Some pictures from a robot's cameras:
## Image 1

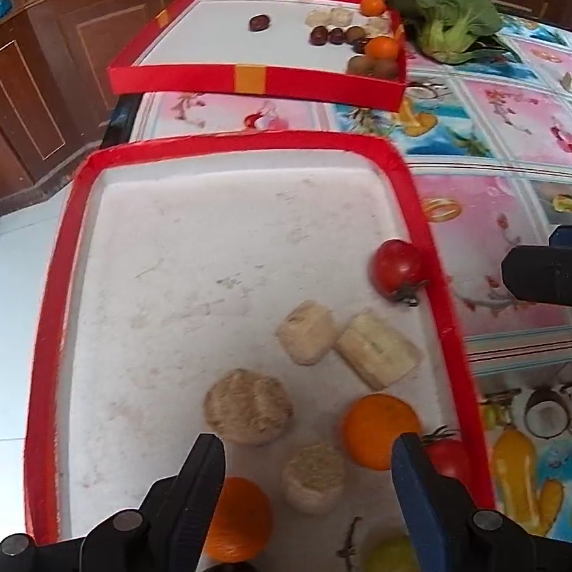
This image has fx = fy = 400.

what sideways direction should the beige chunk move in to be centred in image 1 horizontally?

left

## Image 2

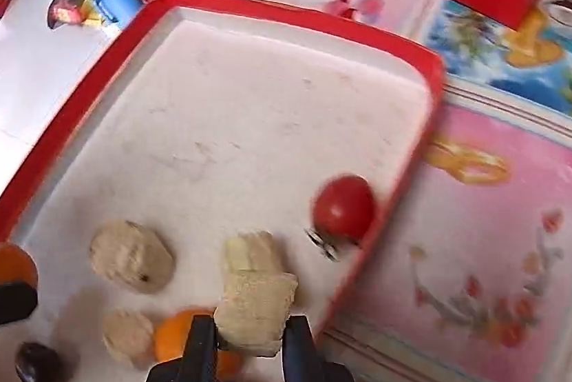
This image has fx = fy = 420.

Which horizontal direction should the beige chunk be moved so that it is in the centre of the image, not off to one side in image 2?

right

